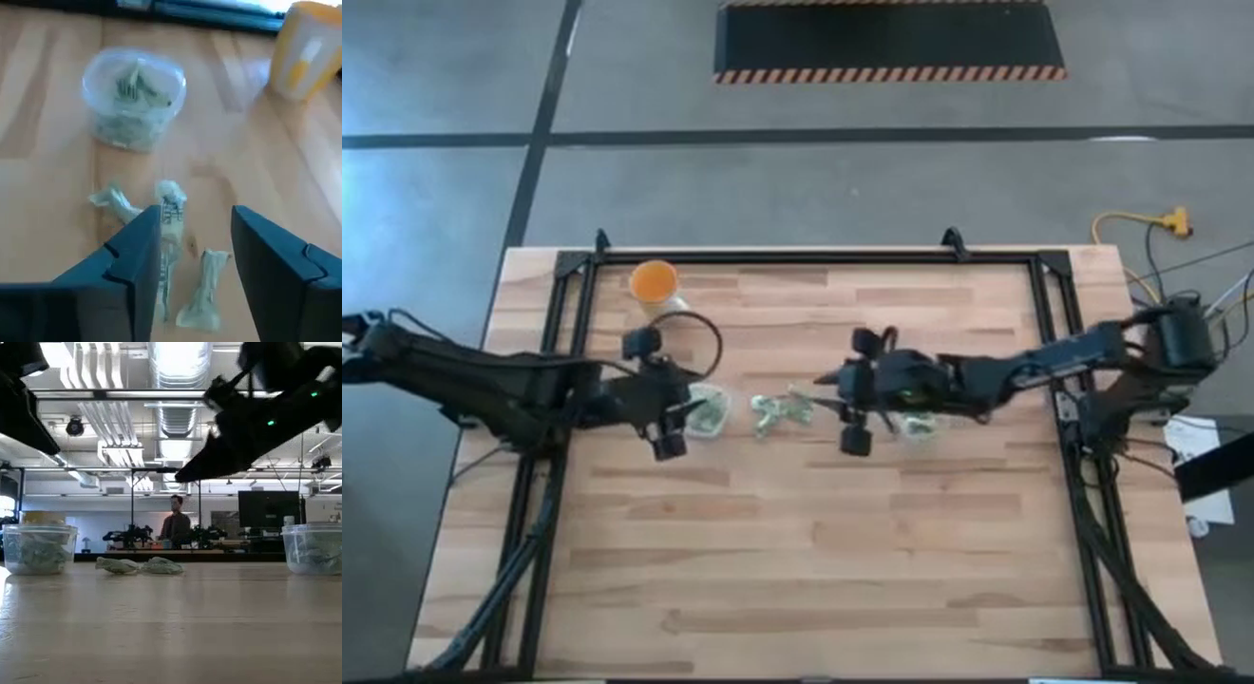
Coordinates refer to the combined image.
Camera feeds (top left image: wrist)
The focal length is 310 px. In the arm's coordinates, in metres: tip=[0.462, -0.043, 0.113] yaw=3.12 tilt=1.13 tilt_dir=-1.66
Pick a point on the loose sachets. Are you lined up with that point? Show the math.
Loose sachets: pixel (168, 223)
Where the gripper would land if lowered vertically: (162, 326)
Gap right in the image ≈ 0.001 m
Gap up in the image ≈ 0.067 m
Image right, in the arm's axes = (cos(yaw), sin(yaw)) = (cos(3.12), sin(3.12)) = (-1.000, 0.022)
Image up, in the arm's axes = (-sin(yaw), cos(yaw)) = (-0.022, -1.000)
Move = gap right × image right + gap up × image up = 0.001 × (-1.000, 0.022) + 0.067 × (-0.022, -1.000) = (-0.002, -0.067) m
Target = tip + move = (0.462, -0.043) + (-0.002, -0.067) = (0.460, -0.110) m
Length of the move = √((-0.002)² + (-0.067)²) = 0.067 m
Lined up (within 0.02 m)? 0.067 ≥ 0.02, so no
